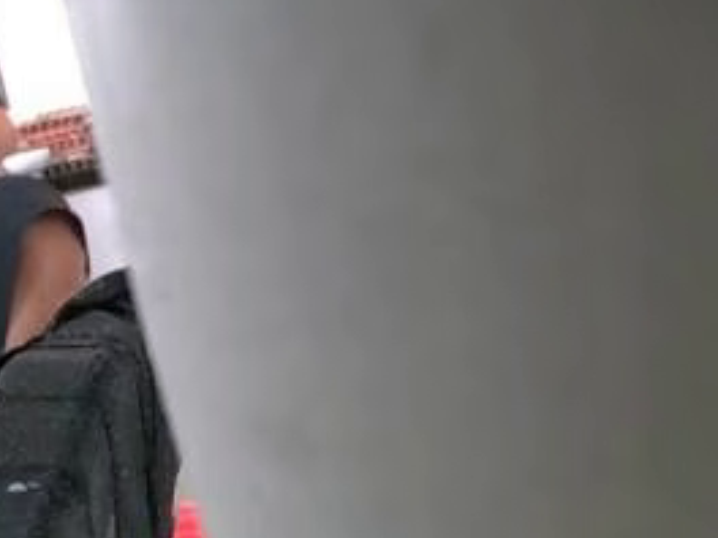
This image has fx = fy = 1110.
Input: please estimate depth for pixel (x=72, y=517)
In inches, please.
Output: 2.7 inches or so.
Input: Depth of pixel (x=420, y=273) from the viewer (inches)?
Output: 1.5 inches from the camera.
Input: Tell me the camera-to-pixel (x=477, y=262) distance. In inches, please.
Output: It's about 1.5 inches away.
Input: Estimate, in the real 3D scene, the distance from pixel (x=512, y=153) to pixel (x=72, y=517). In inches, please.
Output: That's roughly 1.8 inches.
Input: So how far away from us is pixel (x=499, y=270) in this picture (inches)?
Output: Somewhere near 1.5 inches.
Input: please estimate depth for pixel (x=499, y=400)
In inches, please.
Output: Pixel (x=499, y=400) sits about 1.6 inches away.
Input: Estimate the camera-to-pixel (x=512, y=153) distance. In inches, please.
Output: Approximately 1.4 inches.
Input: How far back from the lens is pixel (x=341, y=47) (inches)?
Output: It's roughly 1.4 inches from the lens.
